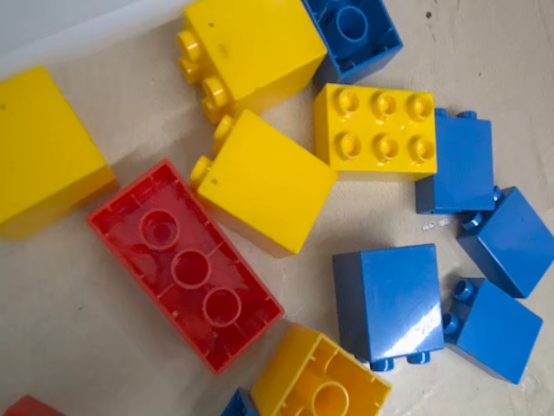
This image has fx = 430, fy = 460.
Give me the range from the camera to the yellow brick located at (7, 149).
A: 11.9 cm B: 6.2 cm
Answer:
A
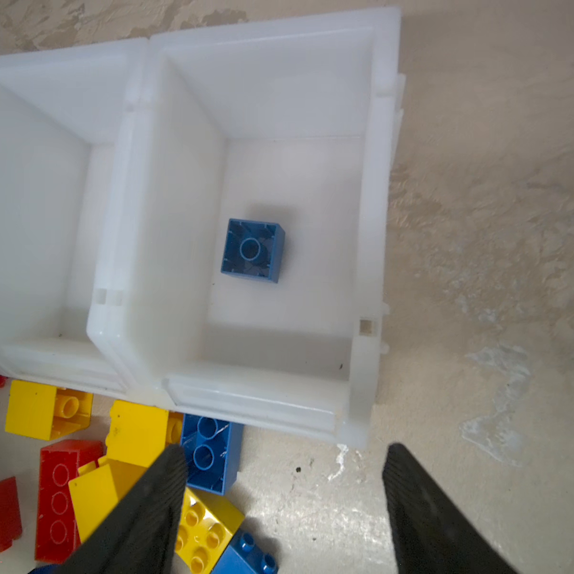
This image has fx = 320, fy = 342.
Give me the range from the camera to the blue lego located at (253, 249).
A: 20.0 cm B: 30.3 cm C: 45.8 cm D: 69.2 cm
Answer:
A
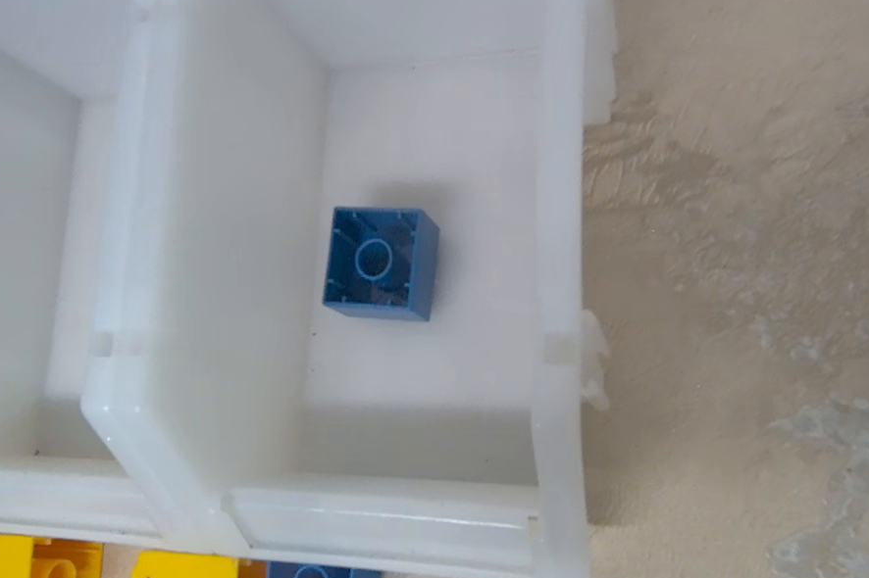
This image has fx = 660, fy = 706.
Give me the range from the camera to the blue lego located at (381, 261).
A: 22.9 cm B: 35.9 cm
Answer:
A
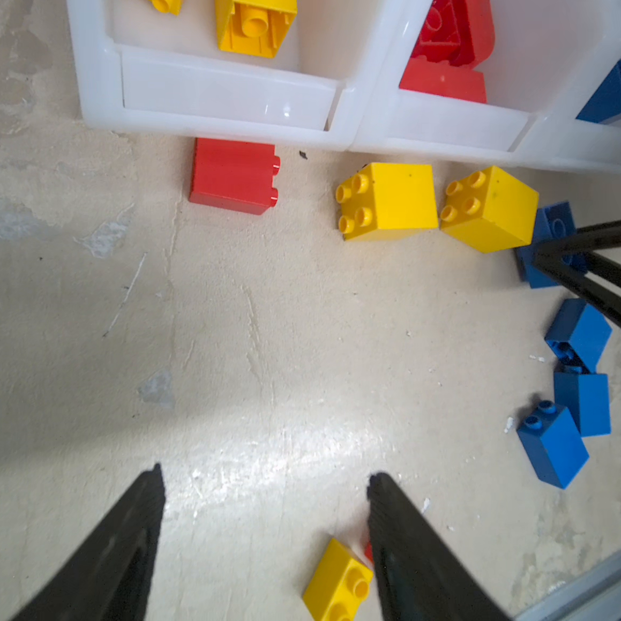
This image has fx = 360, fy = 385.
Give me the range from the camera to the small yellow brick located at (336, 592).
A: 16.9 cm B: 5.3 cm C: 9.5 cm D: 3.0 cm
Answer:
A
